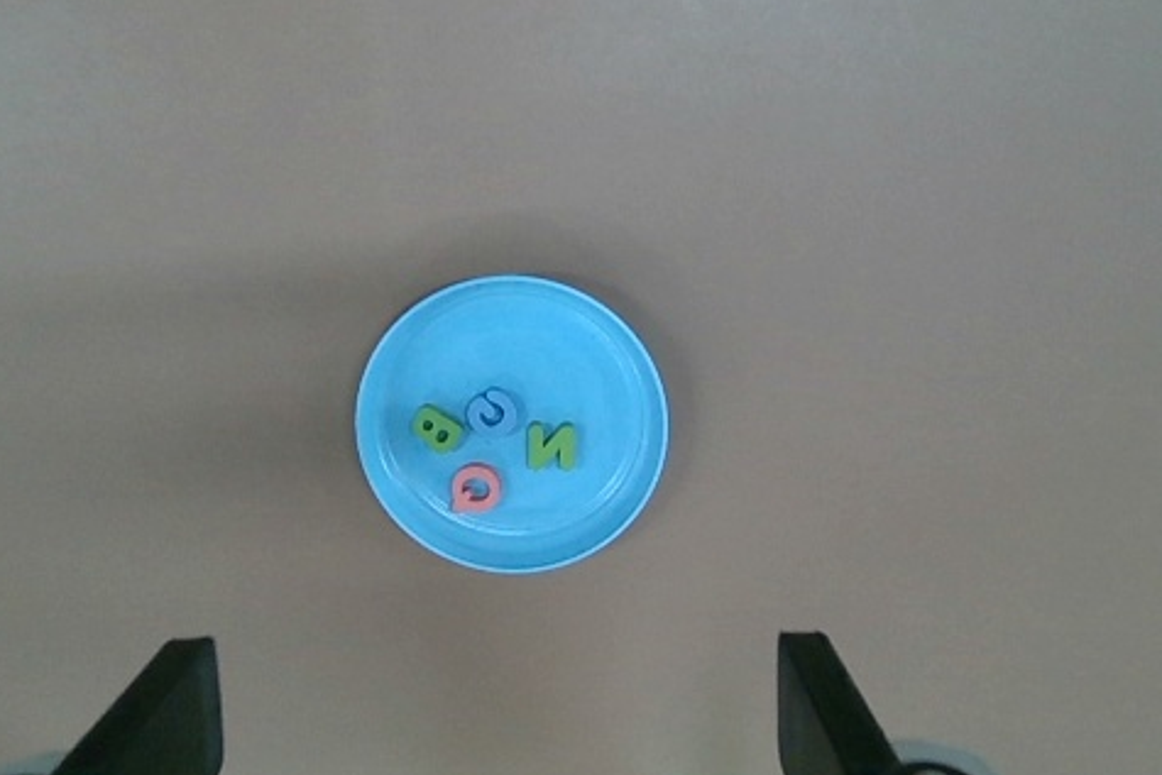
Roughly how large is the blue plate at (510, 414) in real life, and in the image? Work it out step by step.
Physical span ≈ 19.6 cm
Opposite edges: (358, 425), (666, 425)
Span in the image = 666 - 358 = 308 px
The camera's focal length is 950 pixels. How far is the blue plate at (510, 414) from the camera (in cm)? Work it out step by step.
Depth = focal length * physical span / span in the image = 950 * 19.6 / 308 = 60.5 cm
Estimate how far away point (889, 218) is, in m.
0.589
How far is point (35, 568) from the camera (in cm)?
65.5
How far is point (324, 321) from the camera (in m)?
0.613
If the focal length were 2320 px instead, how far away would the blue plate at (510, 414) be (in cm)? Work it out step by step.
Depth = focal length * physical span / span in the image = 2320 * 19.6 / 308 = 147.6 cm
